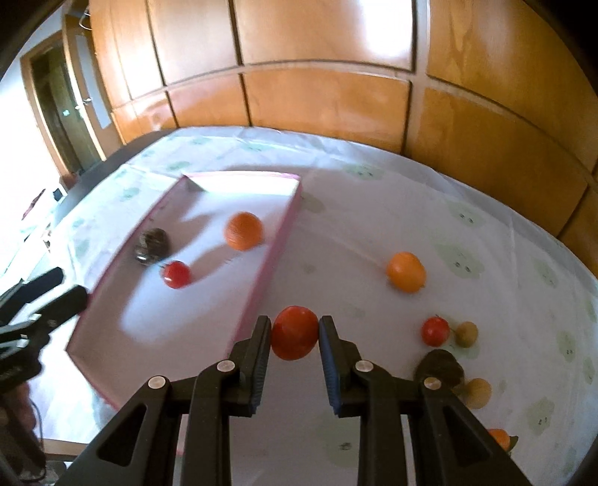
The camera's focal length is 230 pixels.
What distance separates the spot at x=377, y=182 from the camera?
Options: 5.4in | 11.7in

11.7in

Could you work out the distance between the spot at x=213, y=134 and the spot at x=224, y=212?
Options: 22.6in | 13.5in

13.5in

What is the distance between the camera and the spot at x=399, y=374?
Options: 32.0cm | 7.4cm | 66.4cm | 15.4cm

15.4cm

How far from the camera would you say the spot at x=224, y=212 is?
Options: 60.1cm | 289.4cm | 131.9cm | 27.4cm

27.4cm

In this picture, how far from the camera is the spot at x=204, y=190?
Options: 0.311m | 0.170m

0.311m

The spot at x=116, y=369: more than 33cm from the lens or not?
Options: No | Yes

No

